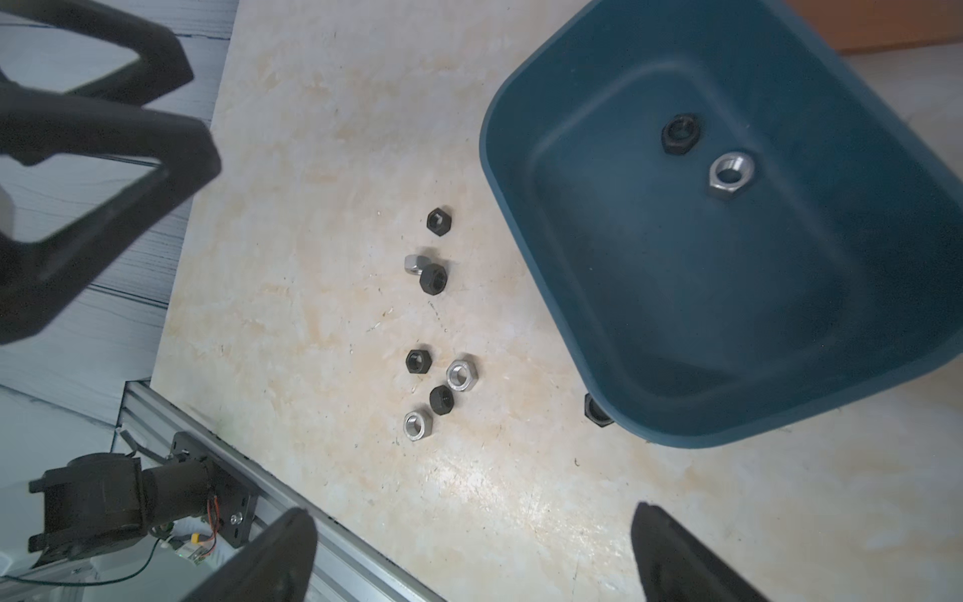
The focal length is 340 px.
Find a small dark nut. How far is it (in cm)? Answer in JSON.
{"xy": [439, 398], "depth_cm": 28.1}
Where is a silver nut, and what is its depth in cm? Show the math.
Location: (734, 168)
Opposite edges: (716, 159), (742, 188)
Span in pixels = sqrt((742 - 716)^2 + (188 - 159)^2) = 39 px
Real span ≈ 2.4 cm
Distance = focal length * real span / span in pixels = 340 * 2.4 / 39 = 20.9 cm
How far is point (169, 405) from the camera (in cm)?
51.8
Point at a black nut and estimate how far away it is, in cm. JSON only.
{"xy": [680, 132], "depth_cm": 22.8}
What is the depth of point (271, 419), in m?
0.408
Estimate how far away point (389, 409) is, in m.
0.329
